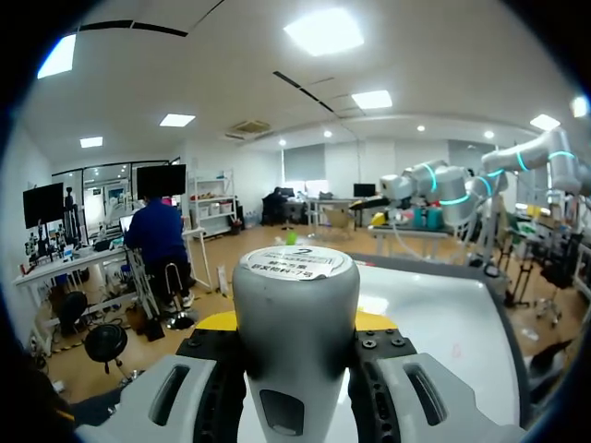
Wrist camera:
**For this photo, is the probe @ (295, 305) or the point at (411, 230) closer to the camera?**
The probe @ (295, 305).

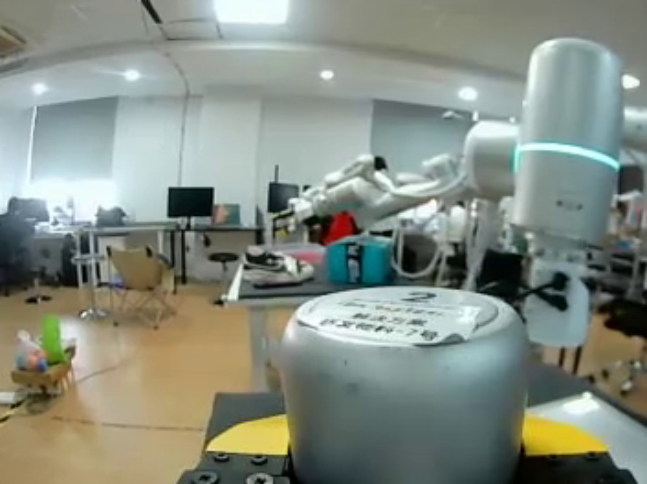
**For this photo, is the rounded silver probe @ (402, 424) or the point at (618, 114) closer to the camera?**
The rounded silver probe @ (402, 424).

